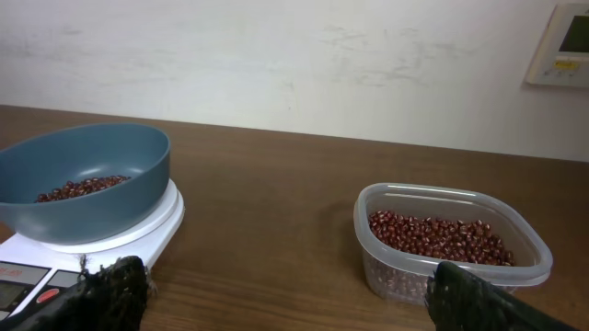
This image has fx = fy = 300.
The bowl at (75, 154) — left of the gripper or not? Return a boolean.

True

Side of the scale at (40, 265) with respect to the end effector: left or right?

Confirmed: left.

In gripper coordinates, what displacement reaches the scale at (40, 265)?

Go 23.6 cm to the left, 12.9 cm down and 13.9 cm forward.

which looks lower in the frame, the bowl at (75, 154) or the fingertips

In the frame, the fingertips appear lower than the bowl at (75, 154).

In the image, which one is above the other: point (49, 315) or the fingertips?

The fingertips appear above point (49, 315) in the image.

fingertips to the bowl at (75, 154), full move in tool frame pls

In the end effector's own frame, reaching the bowl at (75, 154) takes a move of 26.2 cm to the left, 6.5 cm down and 25.5 cm forward.

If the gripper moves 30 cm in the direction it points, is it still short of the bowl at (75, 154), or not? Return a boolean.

False

